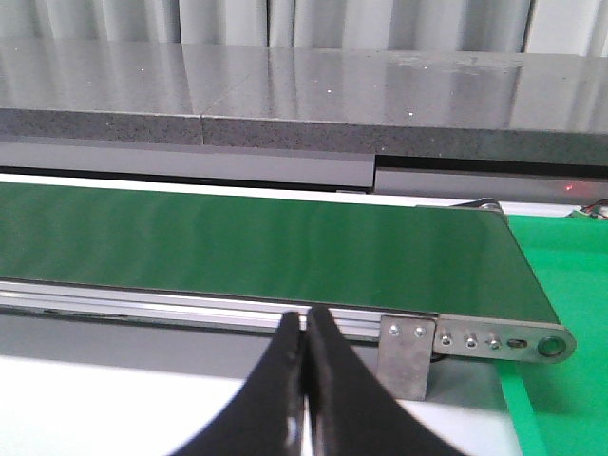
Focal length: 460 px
- Tell me the distance from the camera to pixel [91, 360]. In inches, please. Tell me briefly.
- Maybe 14 inches.
- what is distance between pixel [22, 239] and pixel [91, 360]
In inches, please. Tell me briefly.
- About 4 inches, straight-line.
- What's the depth to pixel [404, 147]? In inches, please. Tell me briefly.
- Maybe 23 inches.
- what is distance of pixel [2, 329] to the camera
In inches, please. Tell me briefly.
- It's roughly 15 inches from the lens.
